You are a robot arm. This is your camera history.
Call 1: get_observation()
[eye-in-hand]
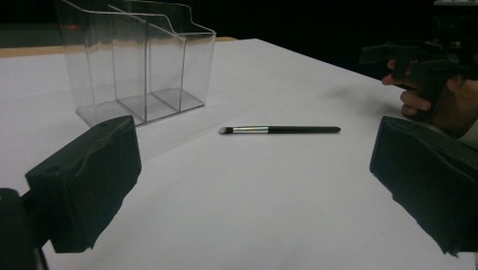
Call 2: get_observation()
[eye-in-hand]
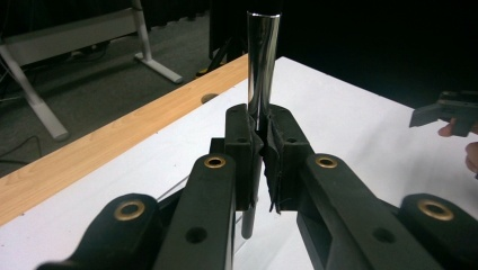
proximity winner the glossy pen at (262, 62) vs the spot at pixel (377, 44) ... the glossy pen at (262, 62)
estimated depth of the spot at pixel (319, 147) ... 41 centimeters
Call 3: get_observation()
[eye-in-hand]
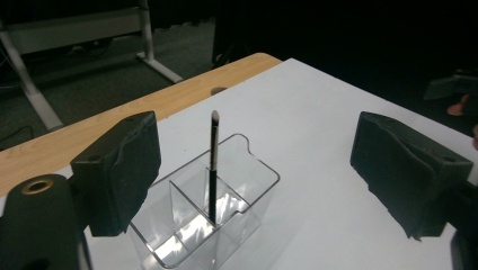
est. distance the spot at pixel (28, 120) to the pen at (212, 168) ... 150 centimeters
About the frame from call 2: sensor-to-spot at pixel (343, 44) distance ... 91 centimeters
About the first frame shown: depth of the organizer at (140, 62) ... 20 centimeters
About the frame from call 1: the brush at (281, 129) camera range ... 28 centimeters
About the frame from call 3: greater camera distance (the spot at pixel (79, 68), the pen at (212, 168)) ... the spot at pixel (79, 68)
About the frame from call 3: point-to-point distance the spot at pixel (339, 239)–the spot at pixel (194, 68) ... 178 centimeters
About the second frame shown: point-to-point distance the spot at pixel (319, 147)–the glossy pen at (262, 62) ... 35 centimeters
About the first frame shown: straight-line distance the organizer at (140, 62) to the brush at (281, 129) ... 16 centimeters
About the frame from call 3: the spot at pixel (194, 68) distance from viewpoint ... 189 centimeters
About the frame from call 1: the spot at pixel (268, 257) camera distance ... 15 centimeters
